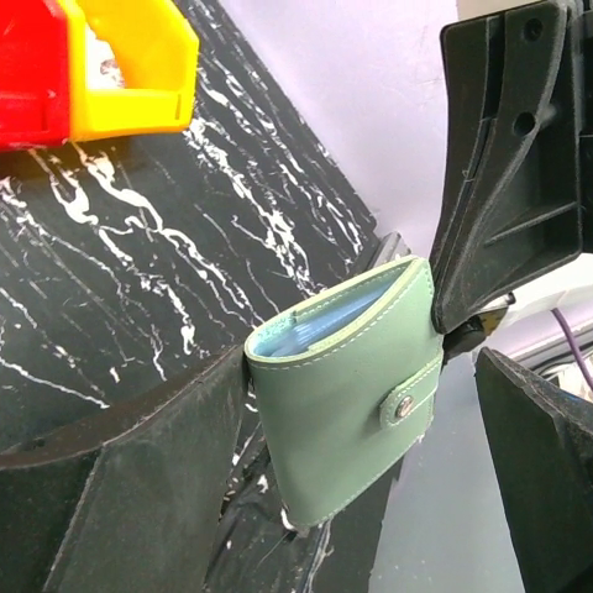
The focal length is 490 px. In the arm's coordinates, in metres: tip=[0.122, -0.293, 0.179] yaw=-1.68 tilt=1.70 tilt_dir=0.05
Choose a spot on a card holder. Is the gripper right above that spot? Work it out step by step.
Card holder: pixel (345, 365)
Where the gripper would land: (69, 519)
Gap right in the image: about -0.003 m
Gap up in the image: about -0.002 m
Image right, in the arm's axes = (cos(yaw), sin(yaw)) = (cos(-1.68), sin(-1.68)) = (-0.109, -0.994)
Image up, in the arm's axes = (-sin(yaw), cos(yaw)) = (0.994, -0.109)
Move = gap right * image right + gap up * image up = -0.003 * (-0.109, -0.994) + (-0.002) * (0.994, -0.109) = (-0.002, 0.003) m
Target = tip + move = (0.122, -0.293) + (-0.002, 0.003) = (0.120, -0.290) m
Length of the move = sqrt((-0.002)^2 + 0.003^2) = 0.004 m
Lined up (within 0.02 m)? 0.004 < 0.02, so yes
